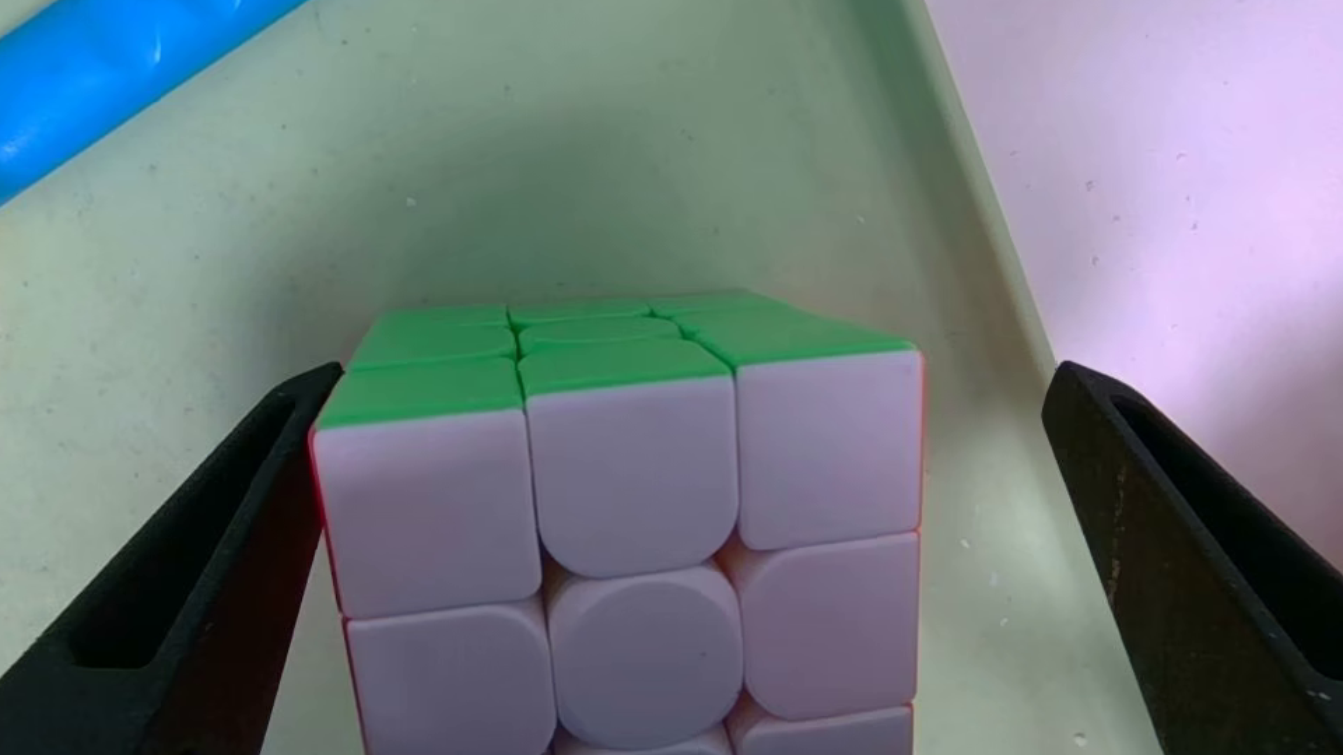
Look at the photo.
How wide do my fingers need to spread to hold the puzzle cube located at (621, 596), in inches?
0.7 inches
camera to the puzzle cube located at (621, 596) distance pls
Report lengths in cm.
8.7 centimetres
